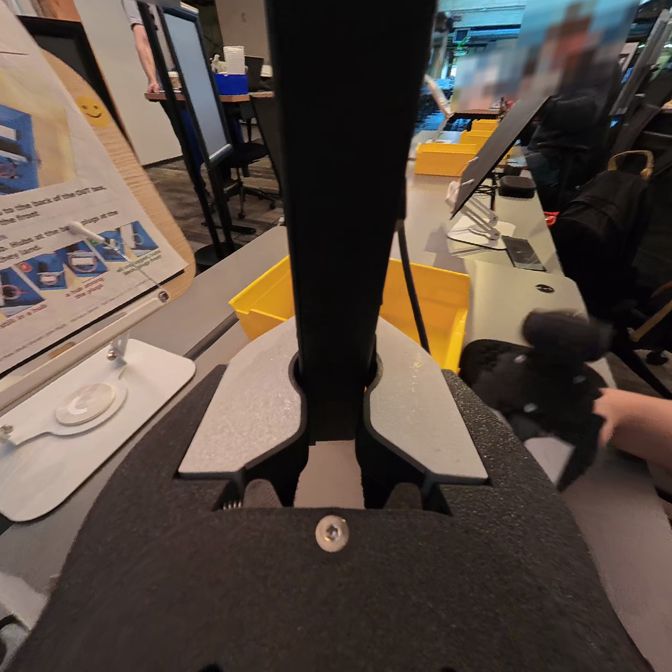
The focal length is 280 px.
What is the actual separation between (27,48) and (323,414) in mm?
389

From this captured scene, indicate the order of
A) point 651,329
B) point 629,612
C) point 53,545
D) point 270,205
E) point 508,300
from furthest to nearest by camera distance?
1. point 270,205
2. point 651,329
3. point 508,300
4. point 53,545
5. point 629,612

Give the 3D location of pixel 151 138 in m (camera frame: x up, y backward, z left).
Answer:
(2.960, -4.232, 2.776)

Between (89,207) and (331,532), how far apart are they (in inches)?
13.94

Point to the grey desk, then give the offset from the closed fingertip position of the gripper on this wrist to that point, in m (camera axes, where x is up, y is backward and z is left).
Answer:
[203,320], offset (0.019, -0.353, 0.233)

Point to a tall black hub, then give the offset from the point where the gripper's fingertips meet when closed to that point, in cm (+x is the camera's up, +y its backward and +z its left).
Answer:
[349, 182], offset (1.7, 9.7, -0.3)

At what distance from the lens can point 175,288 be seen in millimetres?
335

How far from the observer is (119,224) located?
287mm

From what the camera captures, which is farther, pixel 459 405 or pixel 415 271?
pixel 415 271

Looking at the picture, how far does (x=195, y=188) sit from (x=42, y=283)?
1819 mm

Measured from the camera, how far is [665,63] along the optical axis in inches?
93.71

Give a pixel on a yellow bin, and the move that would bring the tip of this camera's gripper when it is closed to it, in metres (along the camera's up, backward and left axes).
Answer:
(429, 302), offset (0.047, -0.322, -0.155)

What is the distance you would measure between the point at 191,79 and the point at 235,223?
85.80 inches

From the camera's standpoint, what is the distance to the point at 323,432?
0.109 metres

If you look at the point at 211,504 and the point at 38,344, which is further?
the point at 38,344

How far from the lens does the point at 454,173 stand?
1375mm

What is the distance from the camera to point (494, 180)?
1283 millimetres

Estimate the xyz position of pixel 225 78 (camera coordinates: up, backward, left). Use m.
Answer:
(1.865, -2.045, 0.799)

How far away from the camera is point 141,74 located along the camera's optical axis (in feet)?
12.687

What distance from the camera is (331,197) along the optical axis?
49mm
